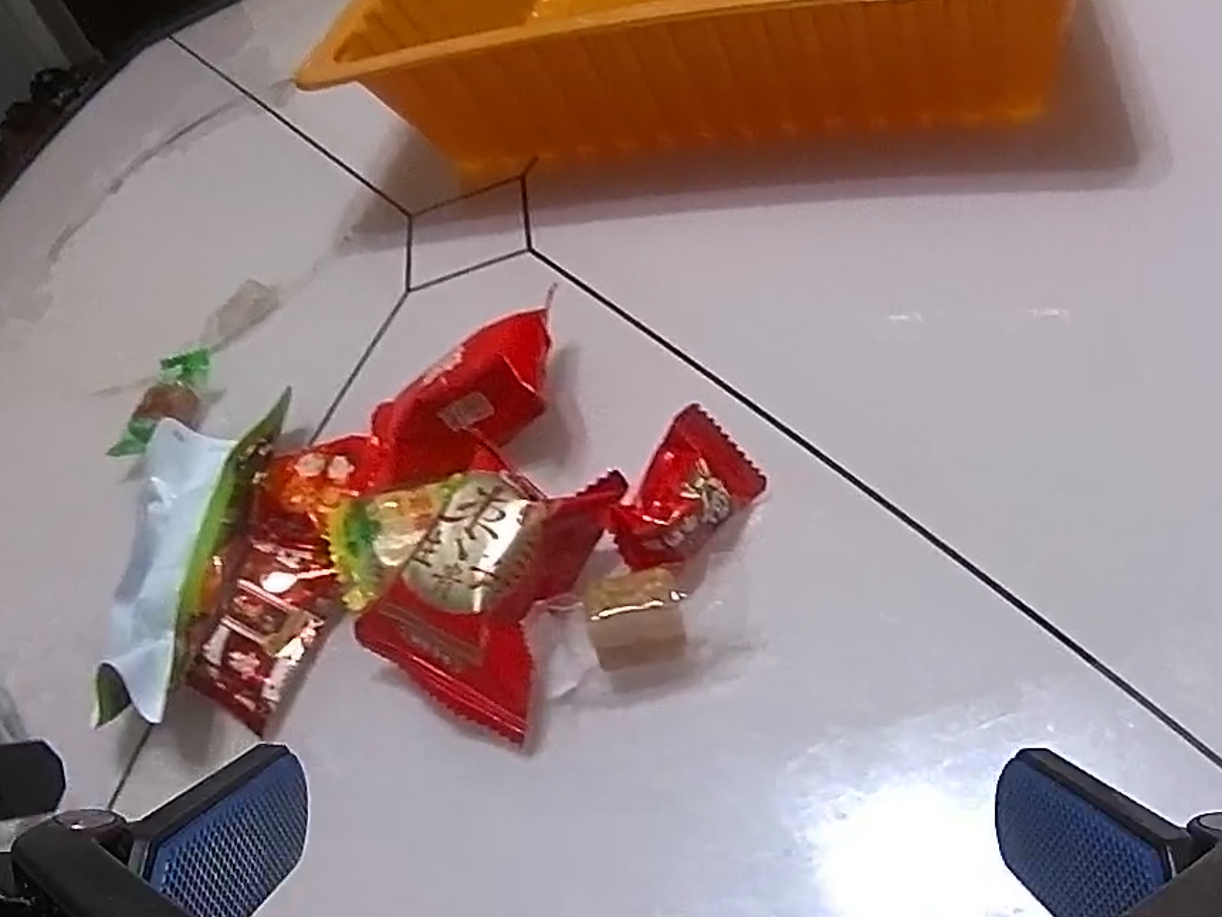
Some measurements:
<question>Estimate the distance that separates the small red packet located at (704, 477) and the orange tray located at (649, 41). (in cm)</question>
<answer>Straight line: 15.4 centimeters.</answer>
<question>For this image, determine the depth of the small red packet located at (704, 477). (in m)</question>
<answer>That's 0.248 meters.</answer>
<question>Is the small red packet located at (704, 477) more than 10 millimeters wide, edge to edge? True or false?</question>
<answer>true</answer>
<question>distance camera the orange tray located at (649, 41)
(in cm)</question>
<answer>I'd say 31.2 centimeters.</answer>
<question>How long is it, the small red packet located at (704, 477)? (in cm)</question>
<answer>around 3.9 centimeters</answer>
